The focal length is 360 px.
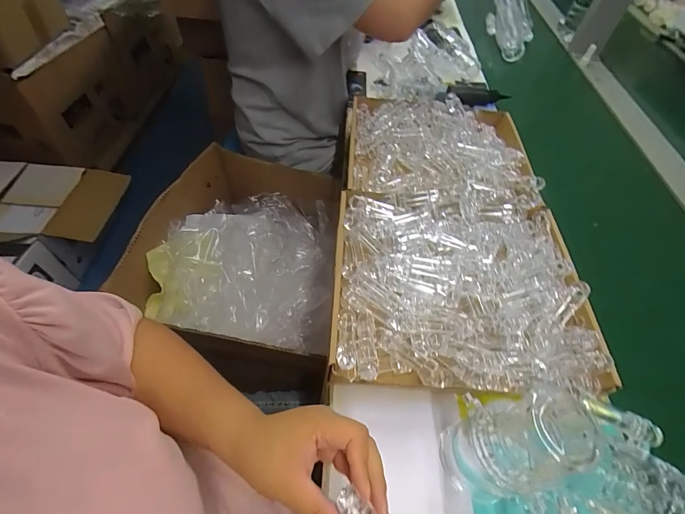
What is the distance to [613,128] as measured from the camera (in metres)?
1.040

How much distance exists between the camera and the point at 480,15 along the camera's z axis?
1.098m

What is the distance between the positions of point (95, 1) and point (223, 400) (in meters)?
2.009

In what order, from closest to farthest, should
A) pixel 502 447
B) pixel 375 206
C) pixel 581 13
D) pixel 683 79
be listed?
1. pixel 502 447
2. pixel 375 206
3. pixel 581 13
4. pixel 683 79

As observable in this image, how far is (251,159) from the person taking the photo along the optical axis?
80.4 cm

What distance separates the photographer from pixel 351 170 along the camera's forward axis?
0.628m

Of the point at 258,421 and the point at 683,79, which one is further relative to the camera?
the point at 683,79

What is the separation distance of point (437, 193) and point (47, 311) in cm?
46.1

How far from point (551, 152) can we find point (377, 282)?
1.026 m

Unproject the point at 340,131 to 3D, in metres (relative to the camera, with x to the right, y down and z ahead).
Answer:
(-0.004, -0.296, 0.841)

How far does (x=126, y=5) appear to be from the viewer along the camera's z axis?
1689 millimetres

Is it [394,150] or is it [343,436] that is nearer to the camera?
[343,436]

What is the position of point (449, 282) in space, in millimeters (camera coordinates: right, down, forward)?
(129, 30, 430)

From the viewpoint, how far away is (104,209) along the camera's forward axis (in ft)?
4.298

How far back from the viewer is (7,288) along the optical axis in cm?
20.8

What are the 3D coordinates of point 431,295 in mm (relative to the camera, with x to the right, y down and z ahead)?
(108, 47, 429)

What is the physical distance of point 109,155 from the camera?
159.8 cm

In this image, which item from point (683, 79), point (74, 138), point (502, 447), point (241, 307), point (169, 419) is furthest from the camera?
point (74, 138)

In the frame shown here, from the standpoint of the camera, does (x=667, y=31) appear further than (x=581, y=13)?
Yes

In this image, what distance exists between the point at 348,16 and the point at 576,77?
31.64 inches

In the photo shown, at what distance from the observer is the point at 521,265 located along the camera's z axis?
1.420ft

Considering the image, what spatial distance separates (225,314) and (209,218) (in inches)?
9.79
